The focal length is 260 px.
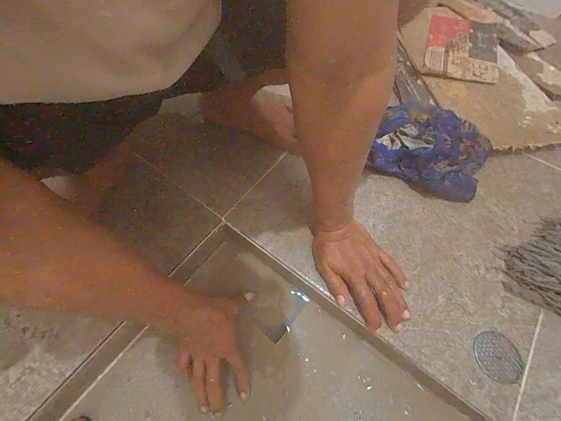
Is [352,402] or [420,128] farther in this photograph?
[420,128]

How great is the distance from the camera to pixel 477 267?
1.453 feet

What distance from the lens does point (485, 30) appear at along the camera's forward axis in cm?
74.4

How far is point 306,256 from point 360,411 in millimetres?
265

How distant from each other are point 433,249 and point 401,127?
24.6 centimetres

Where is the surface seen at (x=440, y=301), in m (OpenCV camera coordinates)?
(0.254, 0.145, 0.416)

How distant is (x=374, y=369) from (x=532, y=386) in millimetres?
209

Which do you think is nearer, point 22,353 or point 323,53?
point 323,53

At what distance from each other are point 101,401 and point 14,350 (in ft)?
0.49

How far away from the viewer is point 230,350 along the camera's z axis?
1.425 ft

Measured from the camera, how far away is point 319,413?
427 millimetres

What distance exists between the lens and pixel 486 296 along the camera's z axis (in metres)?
0.42

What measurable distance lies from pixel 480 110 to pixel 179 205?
0.68 metres

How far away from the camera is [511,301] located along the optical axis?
1.372 ft

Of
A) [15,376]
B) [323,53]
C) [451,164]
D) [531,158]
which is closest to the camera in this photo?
[323,53]

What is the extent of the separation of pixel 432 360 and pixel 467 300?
11.7cm

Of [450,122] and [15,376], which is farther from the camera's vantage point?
[450,122]

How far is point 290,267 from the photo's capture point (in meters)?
0.44

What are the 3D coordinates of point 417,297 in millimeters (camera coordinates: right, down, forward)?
(218, 139, 418)

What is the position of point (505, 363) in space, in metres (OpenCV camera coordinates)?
(0.323, 0.220, 0.377)

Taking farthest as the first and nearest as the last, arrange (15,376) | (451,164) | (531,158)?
(531,158)
(451,164)
(15,376)

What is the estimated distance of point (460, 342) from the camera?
39.1 centimetres

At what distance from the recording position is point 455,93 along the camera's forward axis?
615 millimetres
